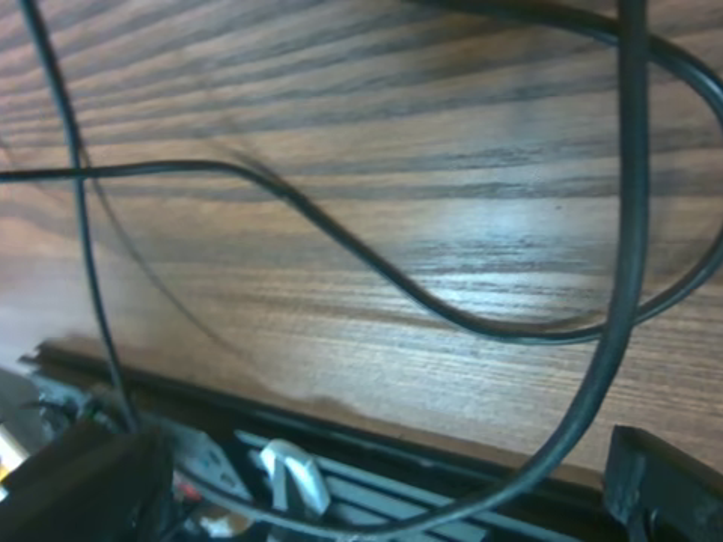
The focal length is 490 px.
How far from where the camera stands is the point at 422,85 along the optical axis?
113 mm

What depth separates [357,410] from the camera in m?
0.205

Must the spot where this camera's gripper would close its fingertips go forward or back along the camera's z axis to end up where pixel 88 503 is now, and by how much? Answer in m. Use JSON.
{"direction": "back", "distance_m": 0.023}

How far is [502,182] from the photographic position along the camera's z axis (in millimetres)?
115

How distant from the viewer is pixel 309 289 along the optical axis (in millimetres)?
178

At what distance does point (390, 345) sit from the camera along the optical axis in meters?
0.170

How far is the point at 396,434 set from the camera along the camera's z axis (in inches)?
7.85

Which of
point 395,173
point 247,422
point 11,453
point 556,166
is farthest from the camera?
point 11,453

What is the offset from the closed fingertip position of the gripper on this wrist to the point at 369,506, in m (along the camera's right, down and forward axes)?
(-0.003, 0.067, 0.116)

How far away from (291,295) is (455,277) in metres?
0.071

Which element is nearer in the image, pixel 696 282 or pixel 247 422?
pixel 696 282

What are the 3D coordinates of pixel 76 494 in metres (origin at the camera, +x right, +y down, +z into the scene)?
(-0.039, 0.030, 0.069)

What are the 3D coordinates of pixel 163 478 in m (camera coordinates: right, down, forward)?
(-0.037, 0.038, 0.093)

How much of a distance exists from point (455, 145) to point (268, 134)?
2.35 inches

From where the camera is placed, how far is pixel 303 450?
0.216m

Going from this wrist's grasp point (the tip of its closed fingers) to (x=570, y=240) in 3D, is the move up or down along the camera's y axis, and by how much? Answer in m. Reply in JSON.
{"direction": "up", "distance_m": 0.042}

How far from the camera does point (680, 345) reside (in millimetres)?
112

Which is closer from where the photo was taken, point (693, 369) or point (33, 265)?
point (693, 369)

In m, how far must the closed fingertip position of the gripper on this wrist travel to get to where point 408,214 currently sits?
0.065

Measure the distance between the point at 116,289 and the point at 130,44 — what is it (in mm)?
145

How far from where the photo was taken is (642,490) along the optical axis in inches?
3.14

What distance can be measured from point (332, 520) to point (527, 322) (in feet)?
0.511

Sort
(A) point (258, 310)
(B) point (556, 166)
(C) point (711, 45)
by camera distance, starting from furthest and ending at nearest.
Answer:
(A) point (258, 310), (B) point (556, 166), (C) point (711, 45)

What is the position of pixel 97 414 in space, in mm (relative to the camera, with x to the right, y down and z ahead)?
(-156, 85, 298)

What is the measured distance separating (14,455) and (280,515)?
1962 millimetres

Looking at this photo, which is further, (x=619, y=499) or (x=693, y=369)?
(x=693, y=369)

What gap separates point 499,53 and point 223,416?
218 millimetres
